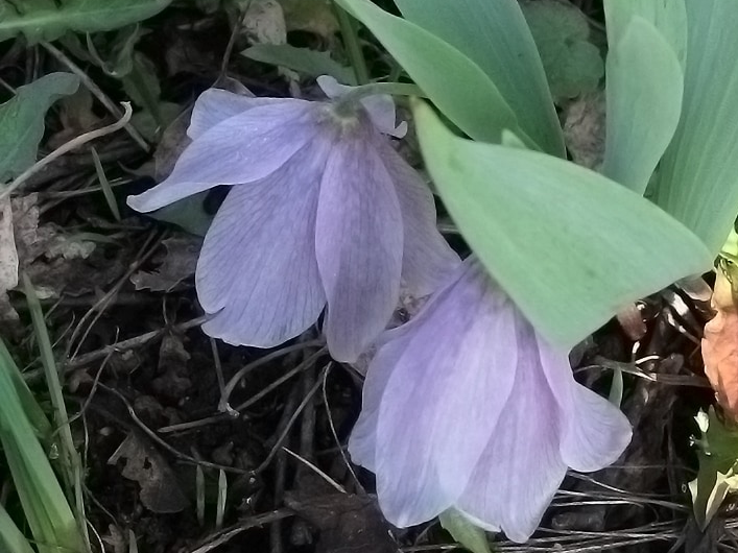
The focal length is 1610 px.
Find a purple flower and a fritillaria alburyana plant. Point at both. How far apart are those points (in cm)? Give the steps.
Purple flower: pixel (306, 217), depth ≈ 23.3 cm
Fritillaria alburyana plant: pixel (504, 127), depth ≈ 21.7 cm
Difference across the image ≈ 3.1 cm
Depth difference = 23.3 − 21.7 = 1.6 cm
Total distance = √(difference across the image² + depth difference²) = √(3.1² + 1.6²) = 3.5 cm
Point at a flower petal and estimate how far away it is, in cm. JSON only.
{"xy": [443, 398], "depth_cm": 20.9}
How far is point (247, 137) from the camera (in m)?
0.230
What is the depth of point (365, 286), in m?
0.233
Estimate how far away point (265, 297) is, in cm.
23.8
